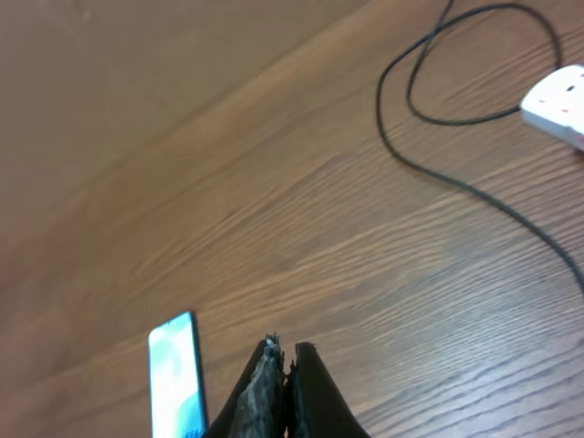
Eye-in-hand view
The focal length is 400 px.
Would you say pixel (141, 51) lies more than 100 cm from where the camera is? Reply YES or NO.
Answer:
NO
Which is the more faraway one, pixel (45, 40) or pixel (503, 170)?
Answer:
pixel (45, 40)
From this vantage point, how far off is pixel (366, 108), in centimetres? Digits only.
Answer:
51.2
Find the distance between pixel (533, 338) and the camera. I need it in centimetres. Digits only.
Answer:
31.6
So how far is pixel (465, 90) from pixel (45, 40), in centimetres? Digits only.
Answer:
58.7
Tell me which of pixel (465, 90) and pixel (222, 201) is more distant from the lens.
Answer:
pixel (222, 201)
